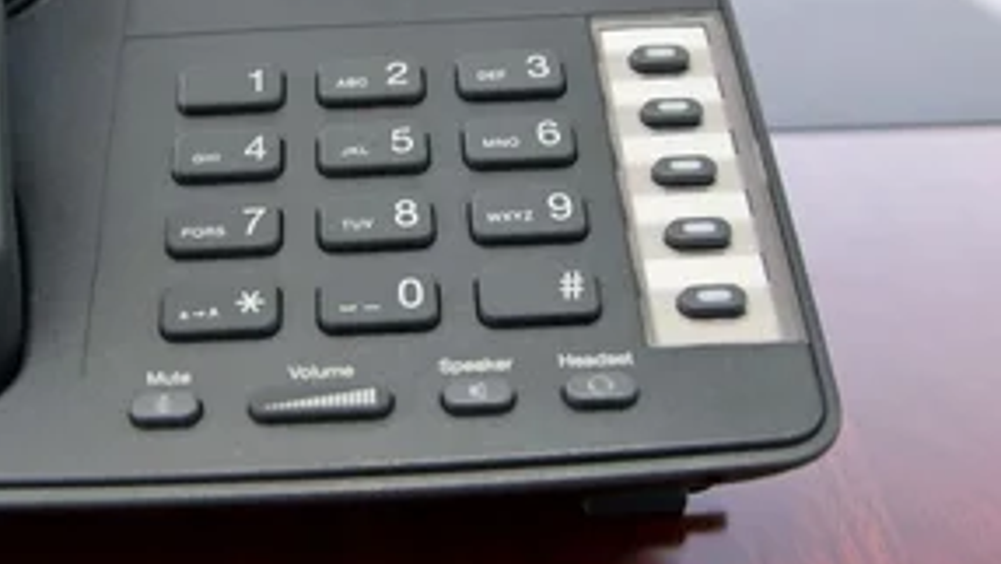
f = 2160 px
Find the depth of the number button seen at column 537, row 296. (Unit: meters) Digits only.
0.383

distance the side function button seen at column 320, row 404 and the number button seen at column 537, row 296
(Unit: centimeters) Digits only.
4.4

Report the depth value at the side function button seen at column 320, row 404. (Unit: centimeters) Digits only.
37.3

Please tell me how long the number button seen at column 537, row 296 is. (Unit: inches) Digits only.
0.9

